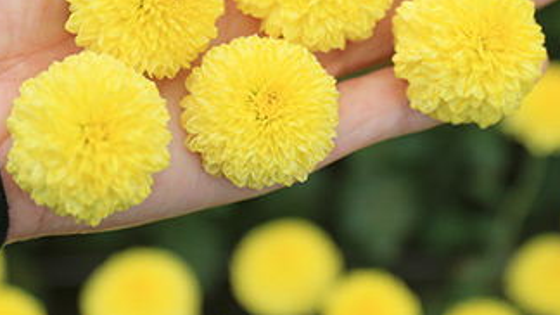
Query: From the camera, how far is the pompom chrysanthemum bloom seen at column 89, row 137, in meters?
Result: roughly 0.376 meters
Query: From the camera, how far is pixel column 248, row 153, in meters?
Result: roughly 0.390 meters
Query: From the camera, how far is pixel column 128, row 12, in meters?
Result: roughly 0.397 meters
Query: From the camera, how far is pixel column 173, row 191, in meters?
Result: roughly 0.408 meters
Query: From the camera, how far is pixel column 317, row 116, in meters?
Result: roughly 0.397 meters
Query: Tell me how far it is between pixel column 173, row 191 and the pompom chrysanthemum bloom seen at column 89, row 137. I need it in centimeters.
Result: roughly 4.1 centimeters
